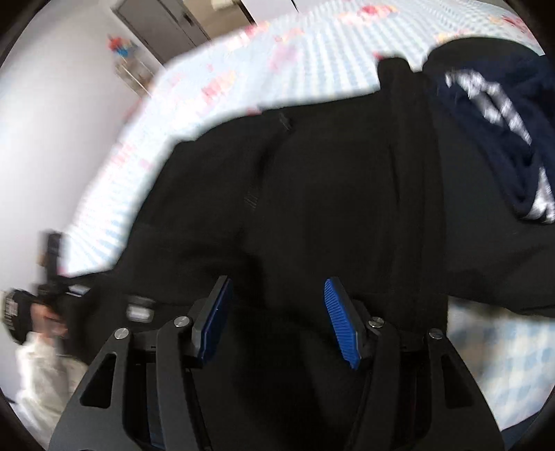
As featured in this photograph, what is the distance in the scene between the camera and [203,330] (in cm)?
7.2

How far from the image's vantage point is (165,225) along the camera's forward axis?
32.0cm

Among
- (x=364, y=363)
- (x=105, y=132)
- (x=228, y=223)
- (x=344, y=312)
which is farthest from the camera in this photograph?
(x=105, y=132)

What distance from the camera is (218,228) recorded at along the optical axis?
260 millimetres

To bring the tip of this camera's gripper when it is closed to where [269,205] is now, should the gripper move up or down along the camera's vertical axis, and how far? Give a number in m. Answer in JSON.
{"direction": "up", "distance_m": 0.065}

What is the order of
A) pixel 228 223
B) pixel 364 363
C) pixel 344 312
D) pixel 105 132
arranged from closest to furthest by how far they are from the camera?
pixel 364 363, pixel 344 312, pixel 228 223, pixel 105 132

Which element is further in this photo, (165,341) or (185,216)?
(185,216)

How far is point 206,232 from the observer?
26.6 centimetres

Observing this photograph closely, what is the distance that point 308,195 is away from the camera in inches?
8.54

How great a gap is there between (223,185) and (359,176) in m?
0.178

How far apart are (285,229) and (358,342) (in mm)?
156

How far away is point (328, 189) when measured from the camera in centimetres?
20.9

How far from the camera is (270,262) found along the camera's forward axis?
0.681ft

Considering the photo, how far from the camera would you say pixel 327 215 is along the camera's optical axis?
0.653 feet

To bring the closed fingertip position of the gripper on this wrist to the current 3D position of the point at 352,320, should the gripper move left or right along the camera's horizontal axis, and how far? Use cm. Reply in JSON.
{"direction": "right", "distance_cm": 3.0}

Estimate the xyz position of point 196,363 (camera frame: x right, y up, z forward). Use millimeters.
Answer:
(-28, -47, 62)

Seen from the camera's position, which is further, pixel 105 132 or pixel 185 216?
pixel 105 132

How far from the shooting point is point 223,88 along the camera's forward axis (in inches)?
19.07

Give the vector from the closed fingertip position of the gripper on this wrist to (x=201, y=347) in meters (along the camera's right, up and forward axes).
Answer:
(-0.027, -0.005, -0.064)

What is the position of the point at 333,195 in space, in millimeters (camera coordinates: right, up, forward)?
(58, 35, 204)

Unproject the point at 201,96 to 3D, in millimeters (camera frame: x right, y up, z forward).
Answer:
(-225, 411, 536)

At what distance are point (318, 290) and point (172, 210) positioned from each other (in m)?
0.269

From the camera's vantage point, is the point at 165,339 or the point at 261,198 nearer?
the point at 165,339

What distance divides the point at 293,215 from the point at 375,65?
0.313 metres

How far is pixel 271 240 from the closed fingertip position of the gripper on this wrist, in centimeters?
9.3

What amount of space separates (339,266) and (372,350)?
0.372ft

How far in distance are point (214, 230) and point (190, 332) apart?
0.648 ft
